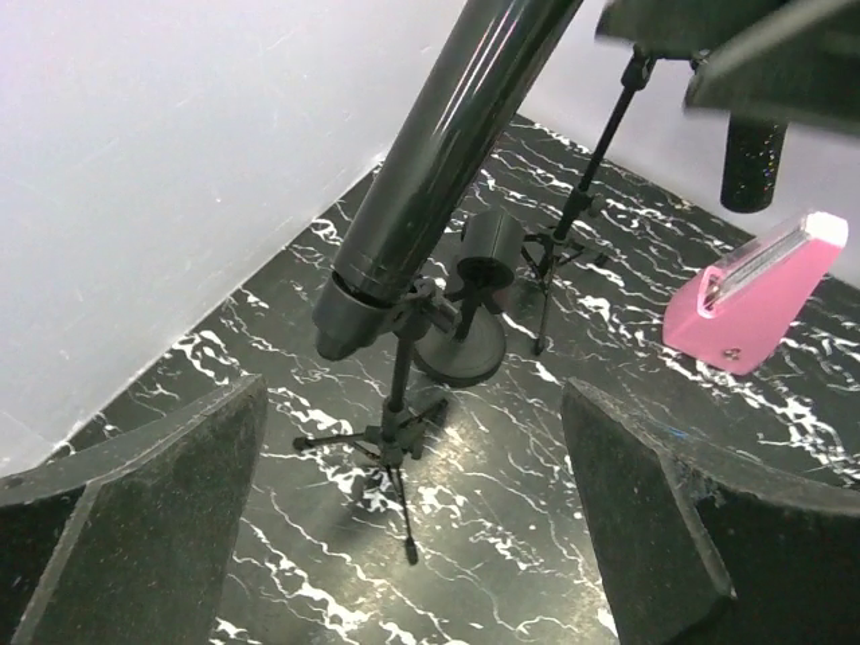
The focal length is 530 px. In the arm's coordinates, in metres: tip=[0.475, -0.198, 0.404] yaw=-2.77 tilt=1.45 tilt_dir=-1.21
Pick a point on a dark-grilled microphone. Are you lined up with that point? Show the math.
Dark-grilled microphone: at (754, 141)
Going straight down, the gripper lands at: (379, 578)
Offset right in the image ~ 0.196 m
Offset up in the image ~ 0.186 m
Image right, in the arm's axes = (cos(yaw), sin(yaw)) = (cos(-2.77), sin(-2.77)) = (-0.932, -0.363)
Image up, in the arm's axes = (-sin(yaw), cos(yaw)) = (0.363, -0.932)
Move = offset right * image right + offset up * image up = 0.196 * (-0.932, -0.363) + 0.186 * (0.363, -0.932) = (-0.115, -0.244) m
New position = tip + move = (0.475, -0.198) + (-0.115, -0.244) = (0.360, -0.442) m
Length of the move = sqrt((-0.115)**2 + (-0.244)**2) = 0.270 m
Lined up (within 0.02 m)? 0.270 >= 0.02, so no
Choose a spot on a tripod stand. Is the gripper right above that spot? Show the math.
Tripod stand: at (578, 204)
Going straight down, the gripper lands at: (379, 578)
Offset right in the image ~ 0.184 m
Offset up in the image ~ 0.332 m
Image right, in the arm's axes = (cos(yaw), sin(yaw)) = (cos(-2.77), sin(-2.77)) = (-0.932, -0.363)
Image up, in the arm's axes = (-sin(yaw), cos(yaw)) = (0.363, -0.932)
Move = offset right * image right + offset up * image up = 0.184 * (-0.932, -0.363) + 0.332 * (0.363, -0.932) = (-0.051, -0.376) m
New position = tip + move = (0.475, -0.198) + (-0.051, -0.376) = (0.424, -0.574) m
Length of the move = sqrt((-0.051)**2 + (-0.376)**2) = 0.379 m
Lined up (within 0.02 m)? 0.379 >= 0.02, so no
